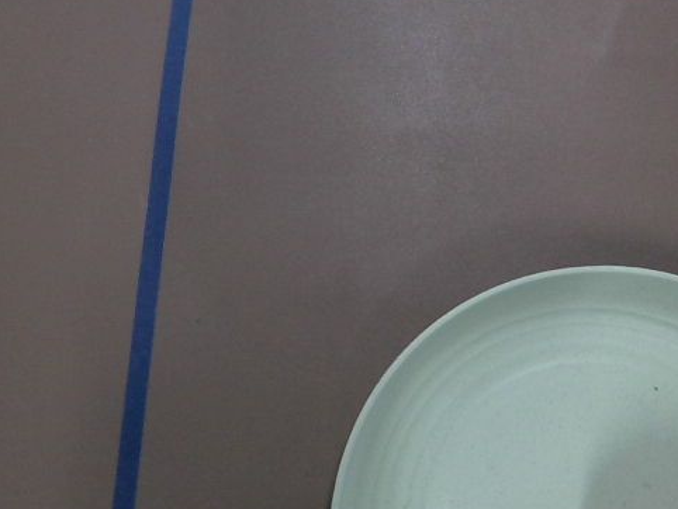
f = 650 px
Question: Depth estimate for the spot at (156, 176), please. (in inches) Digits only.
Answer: 12.1

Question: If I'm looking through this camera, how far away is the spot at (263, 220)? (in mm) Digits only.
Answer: 302

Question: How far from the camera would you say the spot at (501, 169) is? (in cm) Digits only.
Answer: 30.2

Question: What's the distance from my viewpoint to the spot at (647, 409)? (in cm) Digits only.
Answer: 27.9

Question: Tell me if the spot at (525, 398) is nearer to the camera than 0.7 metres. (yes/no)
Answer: yes

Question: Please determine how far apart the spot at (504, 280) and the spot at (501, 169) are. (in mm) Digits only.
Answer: 52

